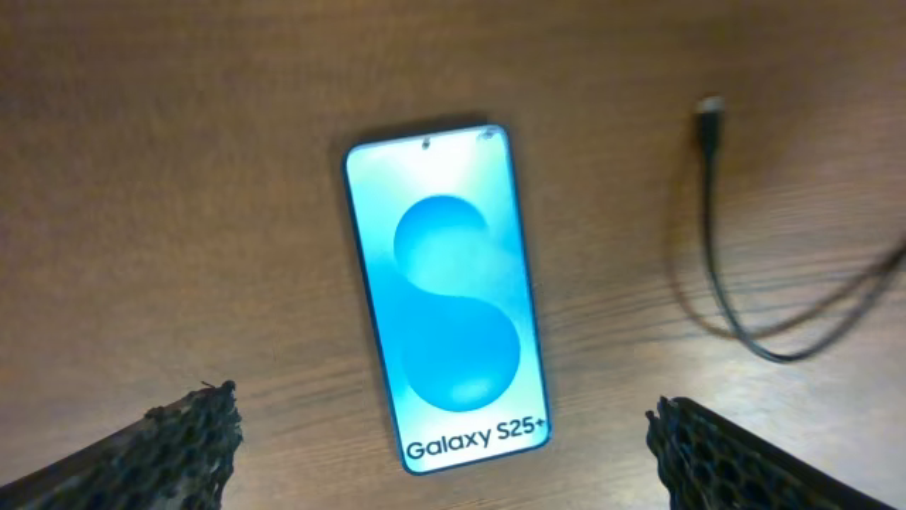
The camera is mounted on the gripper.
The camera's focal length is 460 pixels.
I'm curious how wide the phone is. Answer in cm. Round it. -> approximately 7 cm
What depth would a depth sensor at the camera report for the phone? Answer in cm. Round it. -> approximately 21 cm
The phone — how long is it? Answer in cm. Round it. -> approximately 16 cm
